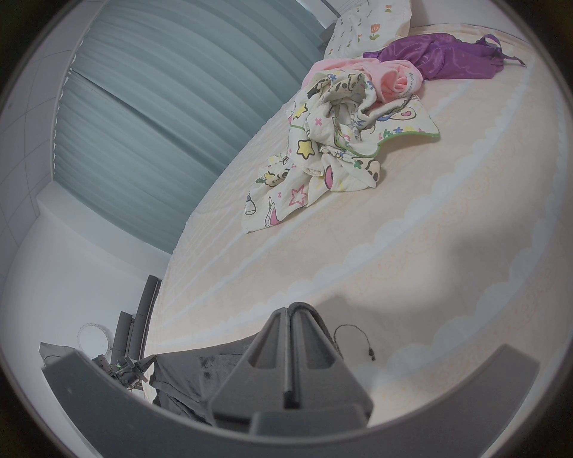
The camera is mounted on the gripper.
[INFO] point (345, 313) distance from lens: 9.6 centimetres
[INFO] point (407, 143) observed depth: 11.7 centimetres
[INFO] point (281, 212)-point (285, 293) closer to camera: Point (285, 293)
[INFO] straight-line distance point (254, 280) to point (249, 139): 142.6 centimetres
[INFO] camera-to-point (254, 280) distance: 18.5 centimetres
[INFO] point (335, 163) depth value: 14.7 centimetres
